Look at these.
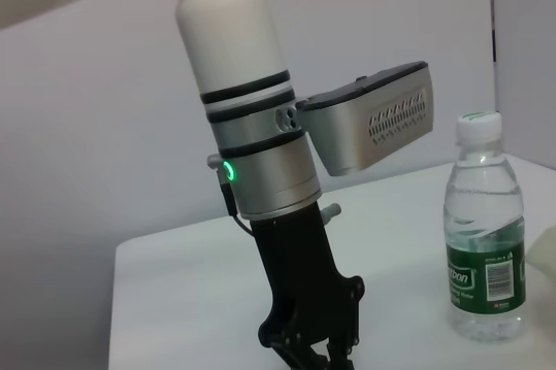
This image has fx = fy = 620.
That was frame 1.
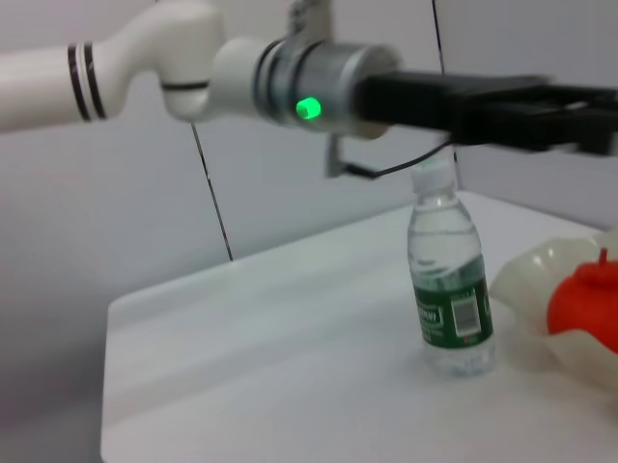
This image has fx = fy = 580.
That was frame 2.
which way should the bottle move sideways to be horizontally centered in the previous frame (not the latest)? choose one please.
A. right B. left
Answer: B
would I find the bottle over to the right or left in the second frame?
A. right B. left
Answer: A
